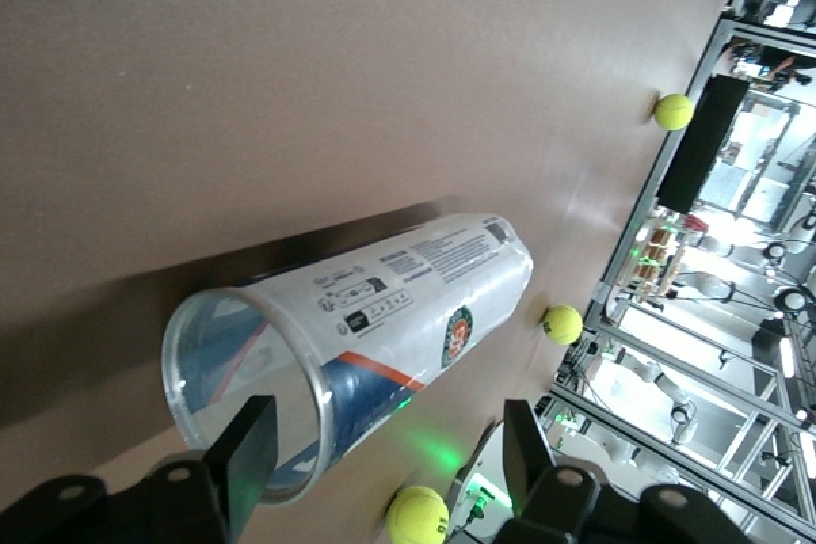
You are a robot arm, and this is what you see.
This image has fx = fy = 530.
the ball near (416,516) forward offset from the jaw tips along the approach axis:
34.7 cm
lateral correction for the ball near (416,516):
0.3 cm right
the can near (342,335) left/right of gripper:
left
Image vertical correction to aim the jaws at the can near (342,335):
up
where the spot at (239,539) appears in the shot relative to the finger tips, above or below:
below
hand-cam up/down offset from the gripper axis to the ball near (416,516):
25.0 cm down
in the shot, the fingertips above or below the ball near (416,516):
above
